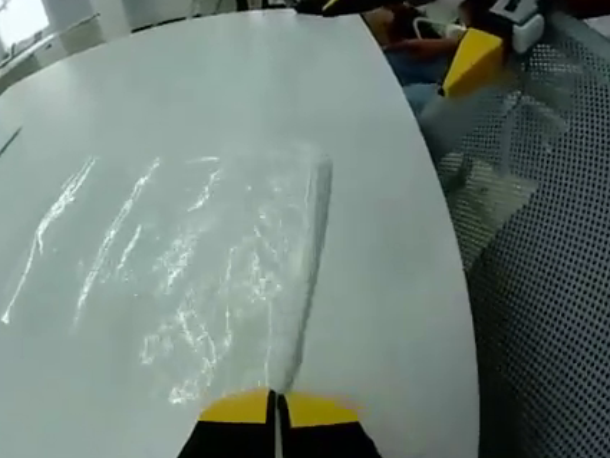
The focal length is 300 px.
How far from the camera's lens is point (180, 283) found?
162 millimetres

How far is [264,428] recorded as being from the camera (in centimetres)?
7.7

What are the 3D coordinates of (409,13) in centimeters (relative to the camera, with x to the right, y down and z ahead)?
(59.1, -115.3, 125.4)

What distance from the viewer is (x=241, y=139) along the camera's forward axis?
242 millimetres

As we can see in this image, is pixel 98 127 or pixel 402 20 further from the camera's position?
pixel 402 20

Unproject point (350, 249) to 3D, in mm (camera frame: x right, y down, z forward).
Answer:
(27, 12, 176)

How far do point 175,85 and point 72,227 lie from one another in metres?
0.226

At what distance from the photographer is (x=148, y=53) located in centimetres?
44.1

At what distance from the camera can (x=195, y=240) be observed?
180mm

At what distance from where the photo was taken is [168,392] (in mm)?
124

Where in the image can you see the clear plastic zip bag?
(187, 263)

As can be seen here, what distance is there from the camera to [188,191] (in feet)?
0.680

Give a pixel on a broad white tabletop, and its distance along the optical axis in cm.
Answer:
(165, 105), 29.4 cm

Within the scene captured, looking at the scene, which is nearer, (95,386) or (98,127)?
(95,386)

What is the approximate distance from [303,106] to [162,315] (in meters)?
0.219

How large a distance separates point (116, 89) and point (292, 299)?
1.329ft

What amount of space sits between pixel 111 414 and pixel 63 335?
0.064m

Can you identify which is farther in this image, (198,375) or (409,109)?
(409,109)

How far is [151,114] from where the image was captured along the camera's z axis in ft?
0.931
